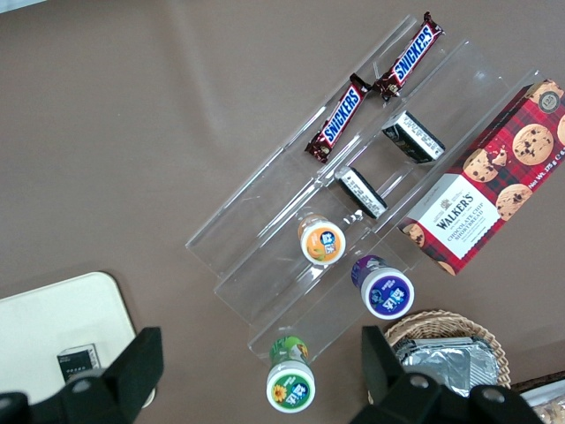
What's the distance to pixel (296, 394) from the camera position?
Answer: 400 millimeters
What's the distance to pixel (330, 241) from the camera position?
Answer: 386 millimeters
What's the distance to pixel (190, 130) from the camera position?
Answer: 566 millimeters
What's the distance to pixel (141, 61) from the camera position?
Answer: 553 millimeters
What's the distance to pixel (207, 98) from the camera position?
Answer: 561 millimeters
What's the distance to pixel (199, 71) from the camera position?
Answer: 558 millimeters
